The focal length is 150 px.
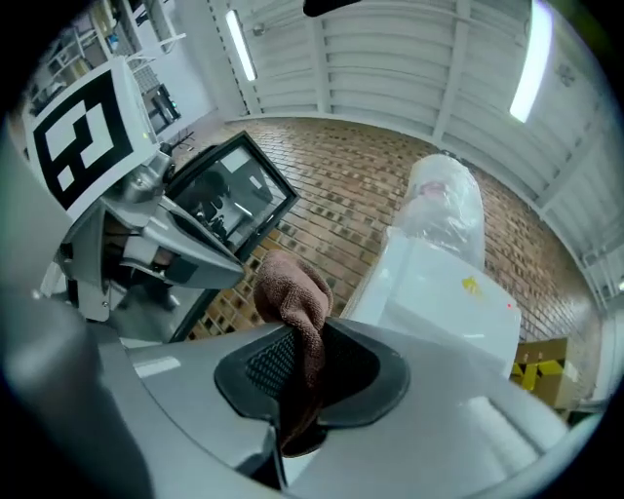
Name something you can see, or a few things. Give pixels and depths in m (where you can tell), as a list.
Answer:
- cloth [292,293]: 0.098 m
- white water dispenser [438,293]

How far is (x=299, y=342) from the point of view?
8.8cm

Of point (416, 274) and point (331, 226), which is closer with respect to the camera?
point (416, 274)

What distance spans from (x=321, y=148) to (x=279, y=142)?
1.592 ft

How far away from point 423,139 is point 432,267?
174.1 centimetres

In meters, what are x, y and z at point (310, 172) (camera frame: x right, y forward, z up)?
(-0.027, 0.946, 0.491)

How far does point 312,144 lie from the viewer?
3.786 feet

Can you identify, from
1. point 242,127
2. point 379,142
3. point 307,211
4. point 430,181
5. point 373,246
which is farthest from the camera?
point 242,127

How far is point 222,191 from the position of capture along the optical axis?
0.480 metres

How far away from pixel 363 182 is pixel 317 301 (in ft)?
2.973

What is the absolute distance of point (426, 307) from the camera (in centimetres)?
14.2

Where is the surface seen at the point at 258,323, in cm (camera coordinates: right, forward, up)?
(-22.6, 53.7, -31.8)

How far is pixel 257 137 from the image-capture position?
144.1cm

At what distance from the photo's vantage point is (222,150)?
446 millimetres

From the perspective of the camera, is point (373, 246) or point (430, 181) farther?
point (373, 246)

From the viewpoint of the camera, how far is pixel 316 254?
65.4cm

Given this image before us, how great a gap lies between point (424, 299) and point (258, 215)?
57.7 cm

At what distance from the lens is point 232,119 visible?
7.553 ft
